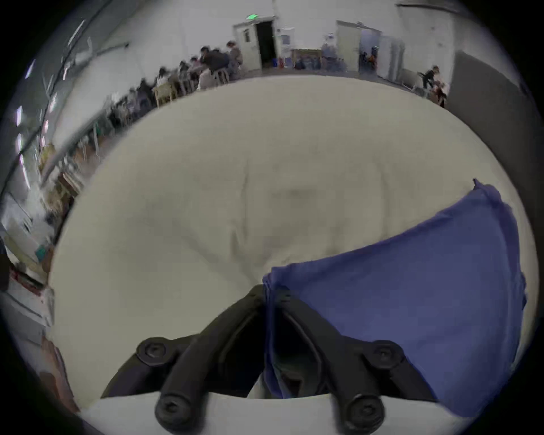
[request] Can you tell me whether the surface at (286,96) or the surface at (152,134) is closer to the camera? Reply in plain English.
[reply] Of the surface at (286,96) and the surface at (152,134), the shallower in depth is the surface at (286,96).
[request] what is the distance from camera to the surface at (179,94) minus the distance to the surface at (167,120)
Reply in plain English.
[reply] From the viewpoint, the surface at (179,94) is farther than the surface at (167,120) by approximately 2.905 m.
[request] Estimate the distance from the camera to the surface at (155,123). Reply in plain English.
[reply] The surface at (155,123) lies at roughly 0.514 m from the camera.
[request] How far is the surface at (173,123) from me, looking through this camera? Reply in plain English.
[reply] The surface at (173,123) appears at a camera distance of 0.421 m.
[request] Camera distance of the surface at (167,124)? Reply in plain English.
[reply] The z-distance from the camera to the surface at (167,124) is 0.442 m.
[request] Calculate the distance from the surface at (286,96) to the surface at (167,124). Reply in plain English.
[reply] Measured point to point, the surface at (286,96) and the surface at (167,124) are 0.433 m apart.
